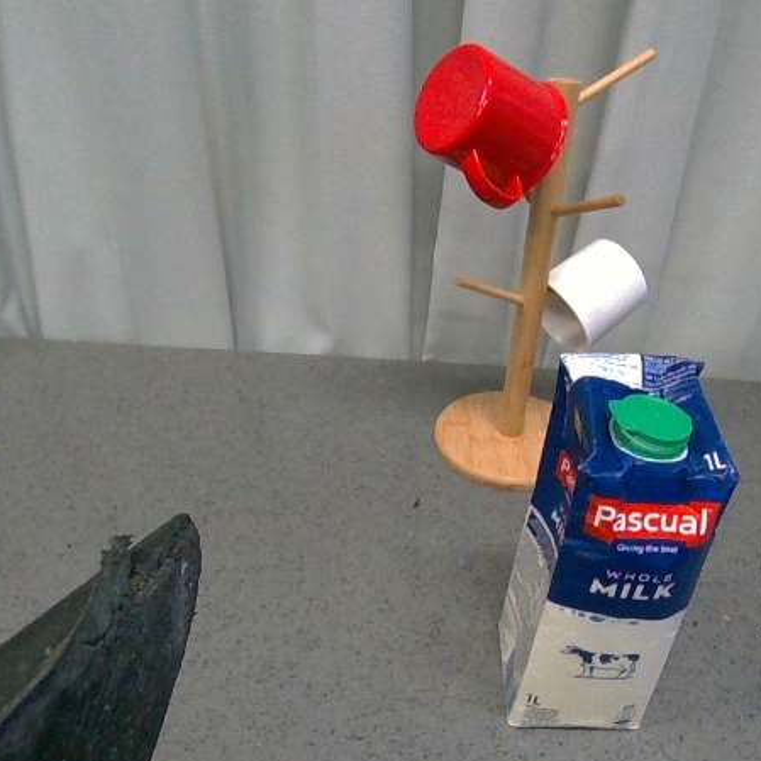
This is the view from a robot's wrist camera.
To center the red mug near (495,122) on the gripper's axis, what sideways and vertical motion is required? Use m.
right 0.038m; up 0.019m
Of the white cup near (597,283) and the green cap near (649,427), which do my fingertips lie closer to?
the green cap
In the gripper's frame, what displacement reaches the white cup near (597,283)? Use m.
right 0.129m; down 0.101m; forward 0.411m
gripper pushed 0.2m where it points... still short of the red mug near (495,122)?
yes
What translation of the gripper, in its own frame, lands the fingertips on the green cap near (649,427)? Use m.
right 0.085m; down 0.073m; forward 0.154m
